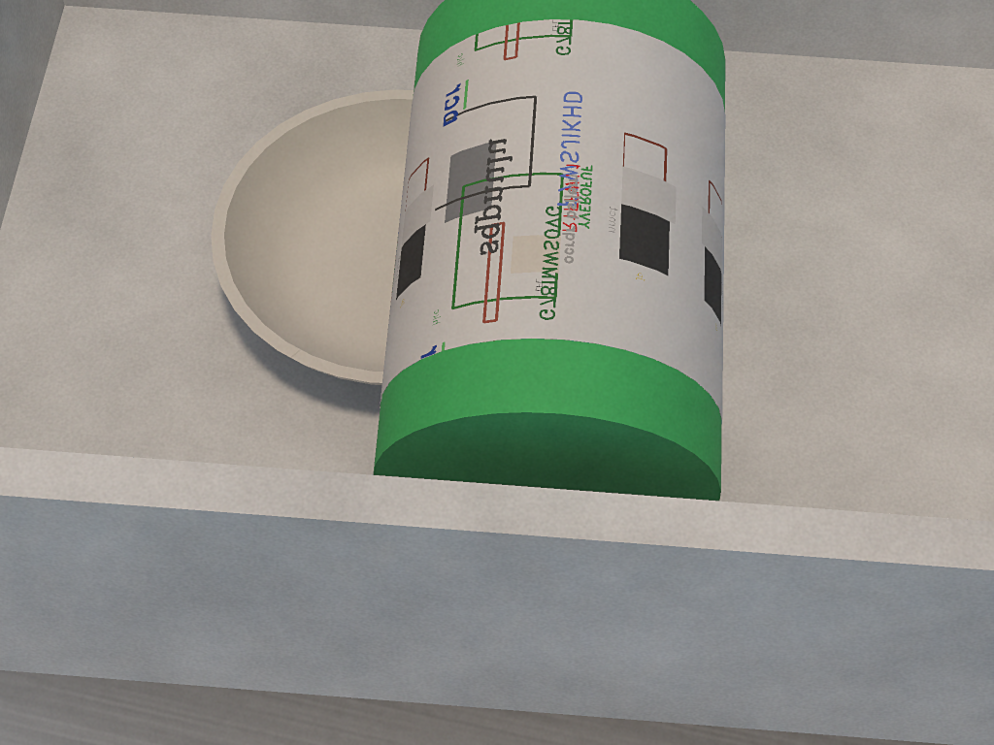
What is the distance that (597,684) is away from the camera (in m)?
0.38

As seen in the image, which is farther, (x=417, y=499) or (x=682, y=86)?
(x=682, y=86)

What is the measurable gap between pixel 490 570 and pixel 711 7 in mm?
199

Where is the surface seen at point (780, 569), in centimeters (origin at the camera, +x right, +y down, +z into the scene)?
(5.0, 3.5, 33.1)

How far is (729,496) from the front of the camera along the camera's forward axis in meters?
0.42

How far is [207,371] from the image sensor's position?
432 mm

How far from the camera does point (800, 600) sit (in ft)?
1.11

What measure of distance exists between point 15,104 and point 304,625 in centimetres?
17.0

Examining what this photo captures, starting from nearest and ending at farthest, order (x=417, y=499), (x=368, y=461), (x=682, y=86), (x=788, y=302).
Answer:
1. (x=417, y=499)
2. (x=682, y=86)
3. (x=368, y=461)
4. (x=788, y=302)

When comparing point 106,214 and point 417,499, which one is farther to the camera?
point 106,214

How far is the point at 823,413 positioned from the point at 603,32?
11.0 centimetres

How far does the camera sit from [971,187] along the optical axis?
467mm

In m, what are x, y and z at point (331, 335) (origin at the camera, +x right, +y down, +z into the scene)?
(-0.038, -0.009, 0.433)

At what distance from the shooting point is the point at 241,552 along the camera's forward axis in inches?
13.41

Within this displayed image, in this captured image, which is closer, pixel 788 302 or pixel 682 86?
pixel 682 86

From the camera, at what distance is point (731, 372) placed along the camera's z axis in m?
0.43

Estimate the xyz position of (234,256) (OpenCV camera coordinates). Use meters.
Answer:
(-0.061, -0.027, 0.430)

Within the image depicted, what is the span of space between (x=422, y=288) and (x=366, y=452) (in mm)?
73

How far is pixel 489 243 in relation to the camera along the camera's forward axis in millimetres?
351

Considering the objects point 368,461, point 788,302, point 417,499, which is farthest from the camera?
point 788,302

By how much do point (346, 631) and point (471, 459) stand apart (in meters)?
0.04

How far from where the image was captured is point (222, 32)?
0.49 m

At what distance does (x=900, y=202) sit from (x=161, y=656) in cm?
21.3
